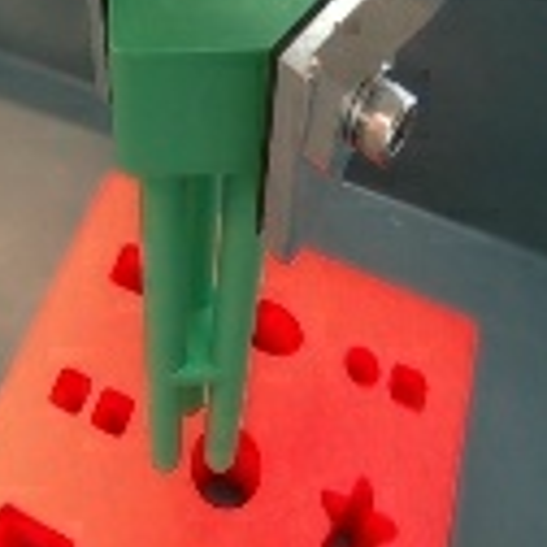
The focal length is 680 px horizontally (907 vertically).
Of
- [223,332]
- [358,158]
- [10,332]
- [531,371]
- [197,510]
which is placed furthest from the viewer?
[358,158]

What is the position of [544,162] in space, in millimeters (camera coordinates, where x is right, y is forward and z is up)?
(170, 459, 53)

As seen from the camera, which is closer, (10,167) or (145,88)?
(145,88)

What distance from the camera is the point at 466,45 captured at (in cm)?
43.3

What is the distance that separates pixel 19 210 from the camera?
45.6 cm

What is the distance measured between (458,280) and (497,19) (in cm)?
12.9

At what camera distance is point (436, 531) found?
1.104 feet

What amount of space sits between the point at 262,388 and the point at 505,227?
0.219 meters

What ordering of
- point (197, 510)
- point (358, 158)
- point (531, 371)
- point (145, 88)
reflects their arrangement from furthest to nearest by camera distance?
point (358, 158)
point (531, 371)
point (197, 510)
point (145, 88)

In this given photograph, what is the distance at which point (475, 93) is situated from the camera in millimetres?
447

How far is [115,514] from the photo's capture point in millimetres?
318

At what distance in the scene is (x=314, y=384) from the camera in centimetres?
36.6

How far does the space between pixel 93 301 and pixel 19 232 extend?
110mm

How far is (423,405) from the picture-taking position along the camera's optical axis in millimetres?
371

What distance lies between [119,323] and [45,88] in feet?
0.713

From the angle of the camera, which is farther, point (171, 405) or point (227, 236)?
point (171, 405)

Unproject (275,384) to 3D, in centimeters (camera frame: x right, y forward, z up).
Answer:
(0.0, 36.3, -4.4)

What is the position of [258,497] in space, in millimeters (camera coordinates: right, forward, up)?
(-8, 333, -82)

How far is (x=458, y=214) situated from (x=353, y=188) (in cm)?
7.2

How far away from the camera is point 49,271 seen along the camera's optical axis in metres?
0.436

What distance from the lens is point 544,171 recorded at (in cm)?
46.2

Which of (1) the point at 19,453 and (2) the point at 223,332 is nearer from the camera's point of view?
(2) the point at 223,332

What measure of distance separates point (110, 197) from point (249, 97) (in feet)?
0.977
